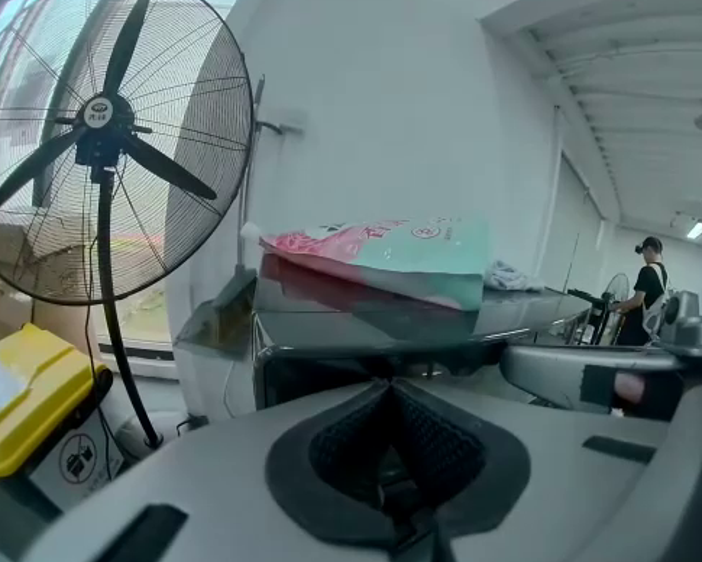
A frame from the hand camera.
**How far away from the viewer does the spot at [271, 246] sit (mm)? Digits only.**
236

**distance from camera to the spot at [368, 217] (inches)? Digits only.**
32.9

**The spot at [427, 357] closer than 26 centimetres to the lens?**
Yes

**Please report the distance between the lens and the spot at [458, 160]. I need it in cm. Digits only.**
89.4

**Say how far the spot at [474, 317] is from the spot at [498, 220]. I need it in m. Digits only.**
1.319

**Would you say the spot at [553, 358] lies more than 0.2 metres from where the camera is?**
No

